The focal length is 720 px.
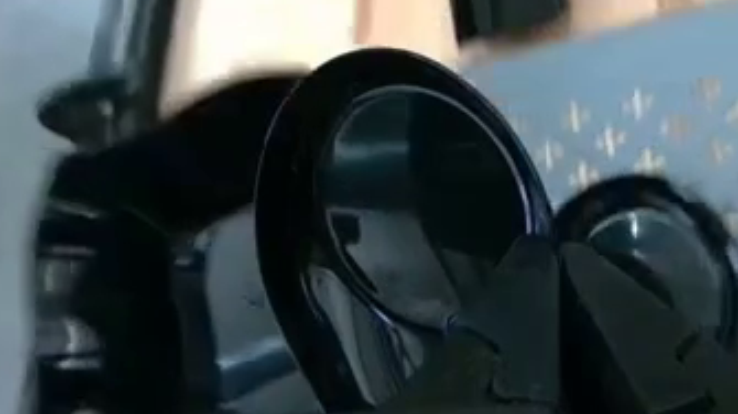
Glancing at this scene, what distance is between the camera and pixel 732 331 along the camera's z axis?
0.14 meters

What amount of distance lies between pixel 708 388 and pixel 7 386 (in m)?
1.95

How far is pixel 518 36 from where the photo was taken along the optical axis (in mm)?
366

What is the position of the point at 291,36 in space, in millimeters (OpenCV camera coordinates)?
(-46, -106, 450)

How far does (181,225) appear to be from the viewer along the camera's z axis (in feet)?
0.72

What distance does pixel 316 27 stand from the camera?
1.447 feet

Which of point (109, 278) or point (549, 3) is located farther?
point (549, 3)

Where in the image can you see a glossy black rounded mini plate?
(395,197)

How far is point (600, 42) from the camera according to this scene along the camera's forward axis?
17.6cm

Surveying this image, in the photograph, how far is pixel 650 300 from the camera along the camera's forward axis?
3.15 inches

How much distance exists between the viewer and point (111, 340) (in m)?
0.20

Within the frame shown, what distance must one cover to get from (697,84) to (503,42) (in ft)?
0.71

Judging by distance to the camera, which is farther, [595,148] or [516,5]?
[516,5]

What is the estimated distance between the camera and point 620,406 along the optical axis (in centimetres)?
6.9

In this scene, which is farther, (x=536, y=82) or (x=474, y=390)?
(x=536, y=82)

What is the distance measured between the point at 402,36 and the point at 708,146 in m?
0.27

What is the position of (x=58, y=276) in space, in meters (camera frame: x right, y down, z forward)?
(-0.075, 0.017, 0.195)

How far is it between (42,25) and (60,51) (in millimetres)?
142
